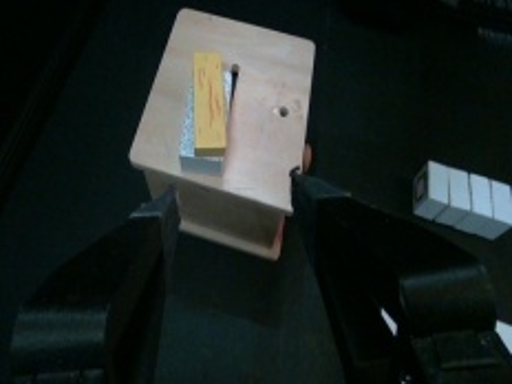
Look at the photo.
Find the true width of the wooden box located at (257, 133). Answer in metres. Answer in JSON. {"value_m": 0.146}
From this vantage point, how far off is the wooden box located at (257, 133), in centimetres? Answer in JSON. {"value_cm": 31.4}
